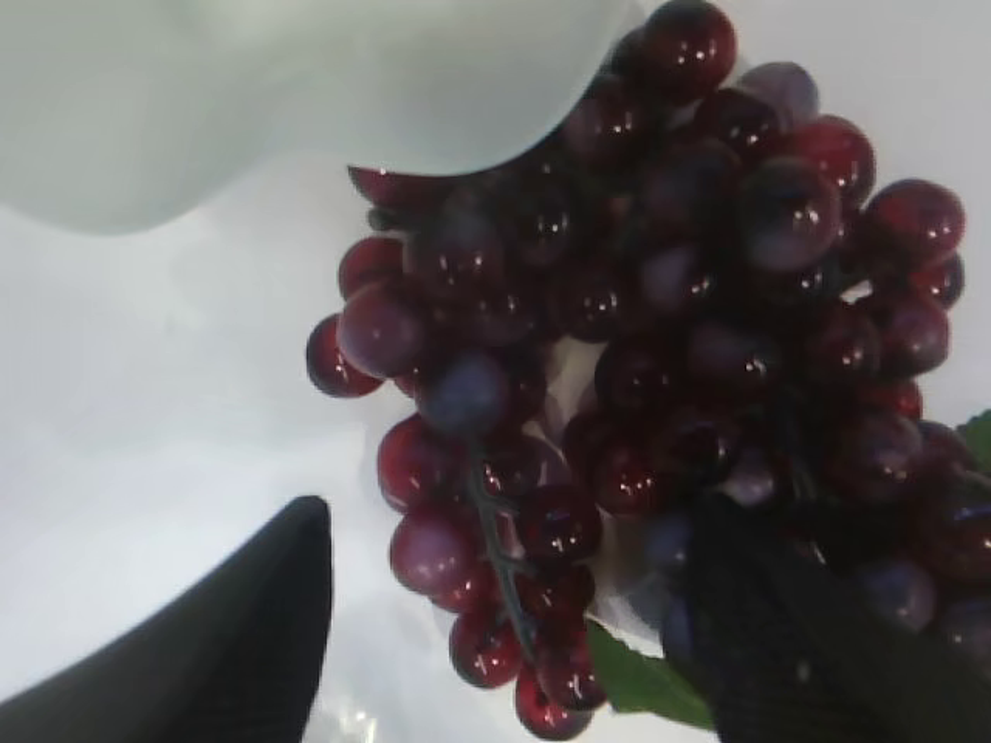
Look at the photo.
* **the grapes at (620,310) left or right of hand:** right
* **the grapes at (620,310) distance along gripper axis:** 3 centimeters
